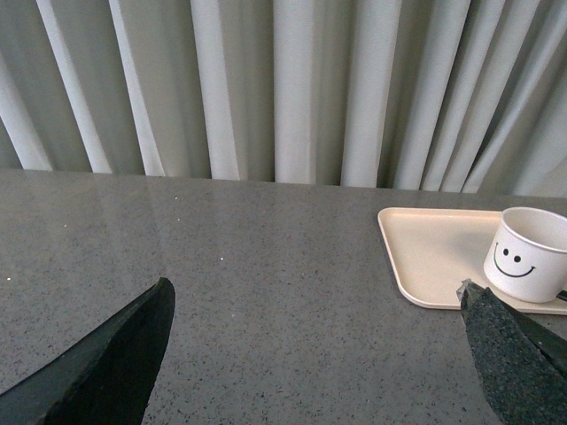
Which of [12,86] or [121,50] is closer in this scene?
[121,50]

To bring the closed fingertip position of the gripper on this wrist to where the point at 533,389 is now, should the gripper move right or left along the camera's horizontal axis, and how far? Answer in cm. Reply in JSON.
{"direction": "right", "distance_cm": 4.4}

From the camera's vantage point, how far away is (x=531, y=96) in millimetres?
573

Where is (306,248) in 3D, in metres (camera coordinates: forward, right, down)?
(0.516, 0.035, 0.044)

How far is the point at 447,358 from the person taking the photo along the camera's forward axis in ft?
1.171

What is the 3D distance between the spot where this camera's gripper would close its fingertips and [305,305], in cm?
32.5

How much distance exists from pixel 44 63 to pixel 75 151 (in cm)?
17.8

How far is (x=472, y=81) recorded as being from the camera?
0.546 metres

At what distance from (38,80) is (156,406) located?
2.144 feet

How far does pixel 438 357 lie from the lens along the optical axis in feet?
1.174

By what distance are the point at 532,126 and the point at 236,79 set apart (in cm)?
52.6

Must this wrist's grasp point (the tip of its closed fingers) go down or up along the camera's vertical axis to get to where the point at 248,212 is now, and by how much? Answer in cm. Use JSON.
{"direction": "up", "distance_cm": 3.0}

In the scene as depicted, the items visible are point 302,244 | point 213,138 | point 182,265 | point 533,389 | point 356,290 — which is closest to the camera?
point 533,389

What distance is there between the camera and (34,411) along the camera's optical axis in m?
0.057

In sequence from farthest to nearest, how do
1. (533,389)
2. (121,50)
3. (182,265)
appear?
1. (121,50)
2. (182,265)
3. (533,389)

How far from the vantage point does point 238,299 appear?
0.423m

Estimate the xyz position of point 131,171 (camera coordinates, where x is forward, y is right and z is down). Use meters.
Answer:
(0.747, -0.321, -0.099)

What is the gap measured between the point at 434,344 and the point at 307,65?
44.7 centimetres

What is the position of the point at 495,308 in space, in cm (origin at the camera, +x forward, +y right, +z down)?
(8.5, 5.2, 2.2)

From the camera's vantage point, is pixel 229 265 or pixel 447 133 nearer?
pixel 229 265

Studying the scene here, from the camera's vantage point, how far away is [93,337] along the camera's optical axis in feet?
0.240

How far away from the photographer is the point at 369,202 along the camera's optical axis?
64.1 centimetres

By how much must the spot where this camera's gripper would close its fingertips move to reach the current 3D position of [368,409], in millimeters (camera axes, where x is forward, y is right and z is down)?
(209, 66, 148)

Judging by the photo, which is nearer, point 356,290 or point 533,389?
point 533,389

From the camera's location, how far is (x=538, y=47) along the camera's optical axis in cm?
53.0

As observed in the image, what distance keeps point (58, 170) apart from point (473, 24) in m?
0.818

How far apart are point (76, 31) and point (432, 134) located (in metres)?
0.624
